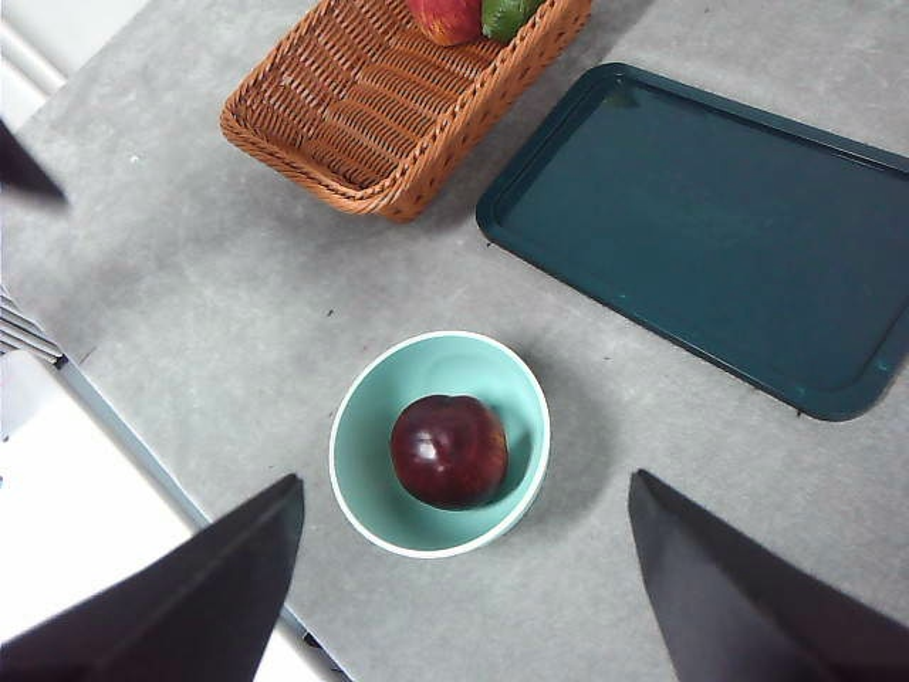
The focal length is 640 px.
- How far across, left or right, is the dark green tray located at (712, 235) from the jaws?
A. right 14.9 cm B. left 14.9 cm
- A
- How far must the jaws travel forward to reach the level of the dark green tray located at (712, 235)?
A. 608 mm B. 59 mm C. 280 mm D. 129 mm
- C
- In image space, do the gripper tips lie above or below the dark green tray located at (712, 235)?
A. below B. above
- A
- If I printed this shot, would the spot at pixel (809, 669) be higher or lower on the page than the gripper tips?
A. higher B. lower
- B
